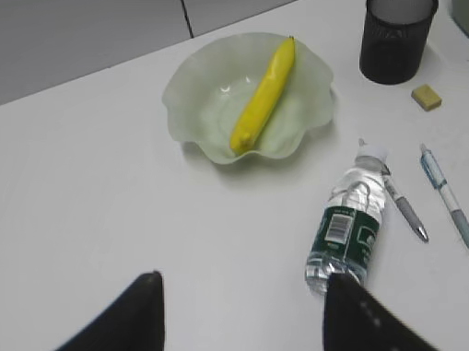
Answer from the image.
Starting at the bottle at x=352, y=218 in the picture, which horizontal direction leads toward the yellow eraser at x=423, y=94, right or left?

right

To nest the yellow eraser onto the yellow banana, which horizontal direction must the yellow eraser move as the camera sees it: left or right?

left

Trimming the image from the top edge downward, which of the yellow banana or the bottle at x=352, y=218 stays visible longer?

the bottle

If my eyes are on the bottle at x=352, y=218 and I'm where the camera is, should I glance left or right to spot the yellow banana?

left

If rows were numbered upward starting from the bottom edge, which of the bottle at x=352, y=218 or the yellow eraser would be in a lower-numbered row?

the bottle

